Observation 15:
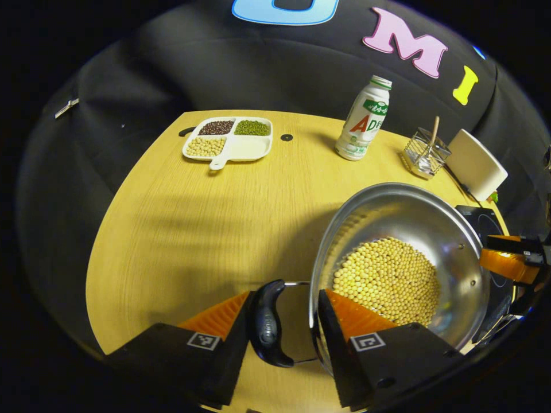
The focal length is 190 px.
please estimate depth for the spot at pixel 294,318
From where the picture was taken, the spot at pixel 294,318 is about 15.5 cm away.

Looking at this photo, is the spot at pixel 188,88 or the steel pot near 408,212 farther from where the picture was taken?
Seen from the camera, of the spot at pixel 188,88 and the steel pot near 408,212 the further one is the spot at pixel 188,88.

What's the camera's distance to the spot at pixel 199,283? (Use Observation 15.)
The spot at pixel 199,283 appears at a camera distance of 16.6 cm.

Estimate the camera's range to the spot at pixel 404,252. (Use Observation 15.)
Seen from the camera, the spot at pixel 404,252 lies at a depth of 20.1 cm.

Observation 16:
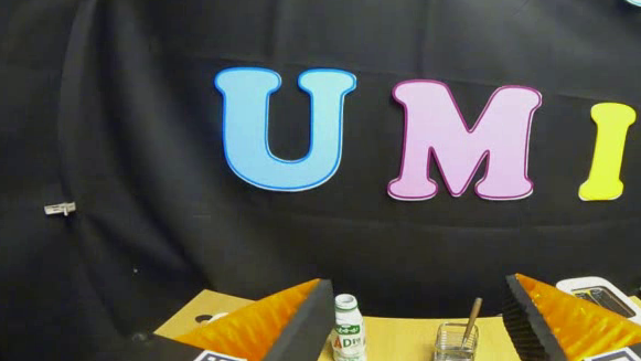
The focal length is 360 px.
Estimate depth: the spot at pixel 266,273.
The image puts the spot at pixel 266,273 at a depth of 85.5 cm.

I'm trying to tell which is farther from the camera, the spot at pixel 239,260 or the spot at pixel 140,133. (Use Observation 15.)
Of the spot at pixel 239,260 and the spot at pixel 140,133, the more distant from the viewpoint is the spot at pixel 140,133.

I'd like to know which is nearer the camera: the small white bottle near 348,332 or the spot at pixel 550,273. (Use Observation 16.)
In the comparison between the small white bottle near 348,332 and the spot at pixel 550,273, the closer to the camera is the small white bottle near 348,332.

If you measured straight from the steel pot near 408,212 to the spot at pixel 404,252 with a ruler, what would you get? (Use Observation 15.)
The distance of the steel pot near 408,212 from the spot at pixel 404,252 is about 6.4 cm.

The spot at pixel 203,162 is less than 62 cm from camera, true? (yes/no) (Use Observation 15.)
Yes.

